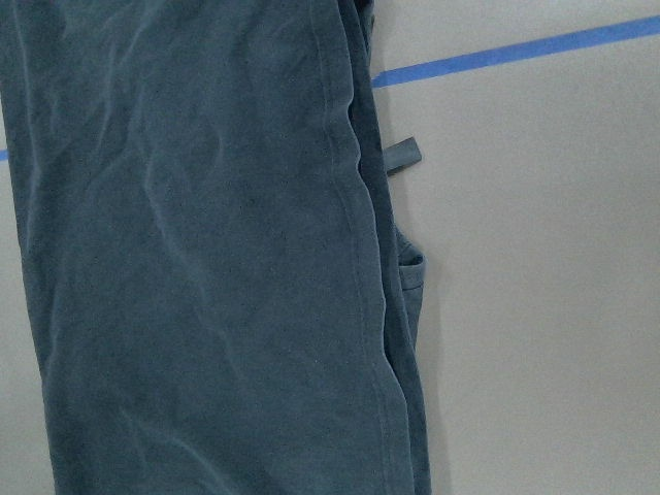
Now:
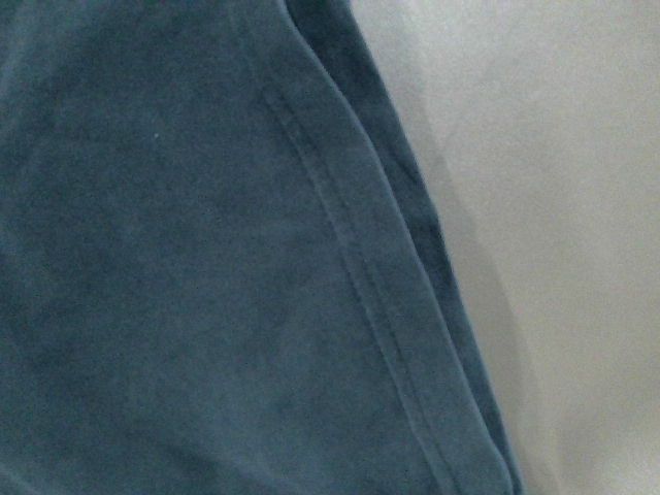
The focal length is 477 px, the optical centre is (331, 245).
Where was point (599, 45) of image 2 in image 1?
[526, 396]
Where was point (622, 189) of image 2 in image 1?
[519, 461]
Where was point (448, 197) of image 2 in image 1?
[440, 434]
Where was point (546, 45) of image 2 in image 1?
[501, 386]
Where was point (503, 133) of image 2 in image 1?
[472, 416]
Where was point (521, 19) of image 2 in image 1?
[493, 370]
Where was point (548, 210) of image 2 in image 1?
[483, 457]
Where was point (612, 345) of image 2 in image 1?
out of view
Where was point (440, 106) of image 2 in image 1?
[447, 394]
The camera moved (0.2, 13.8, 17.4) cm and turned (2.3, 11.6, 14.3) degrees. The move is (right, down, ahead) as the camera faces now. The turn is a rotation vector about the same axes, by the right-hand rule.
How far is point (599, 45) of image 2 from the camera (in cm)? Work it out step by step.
Same point in image 1: (526, 396)
Lens distortion: small
With the camera's turn undone = (526, 396) rotated by (-2.3, -11.6, -14.3) degrees = (454, 368)
Shift in y = 368 - 45 = 323 px
Pixels from centre = 368 - 245 = 123 px
Depth = (focal length · move down - pixels from centre · move ahead) / shift = (477 · 13.8 - 123 · 17.4) / 323 = (6582.6 - 2140.2) / 323 = 4442.4 / 323 = 13.8 cm
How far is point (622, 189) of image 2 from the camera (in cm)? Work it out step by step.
Same point in image 1: (519, 461)
Lens distortion: small
With the camera's turn undone = (519, 461) rotated by (-2.3, -11.6, -14.3) degrees = (464, 430)
Shift in y = 430 - 189 = 241 px
Pixels from centre = 430 - 245 = 185 px
Depth = (focal length · move down - pixels from centre · move ahead) / shift = (477 · 13.8 - 185 · 17.4) / 241 = (6582.6 - 3219) / 241 = 3363.6 / 241 = 14.0 cm
